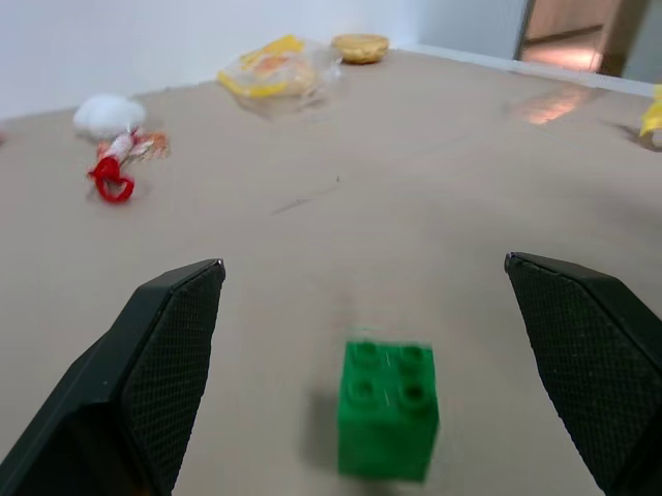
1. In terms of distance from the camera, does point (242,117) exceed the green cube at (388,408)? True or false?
True
